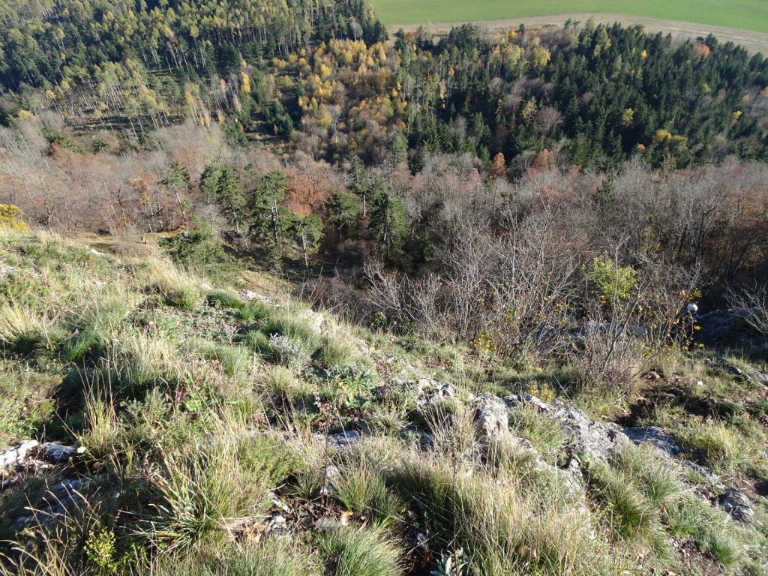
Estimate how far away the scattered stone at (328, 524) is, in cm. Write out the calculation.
Opposite edges: (315, 525), (342, 525)
Real size ≈ 16.8 cm
Apparent size = 342 - 315 = 27 px
Focal length ≈ 350 px
Depth = focal length × real size / apparent size = 350 × 16.8 / 27 = 217.8 cm
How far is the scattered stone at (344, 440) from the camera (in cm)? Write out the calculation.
Opposite edges: (328, 442), (361, 435)
Real size ≈ 31.0 cm
Apparent size = √((361 - 328)² + (442 - 435)²) = 34 px
Depth = focal length × real size / apparent size = 350 × 31.0 / 34 = 319.1 cm
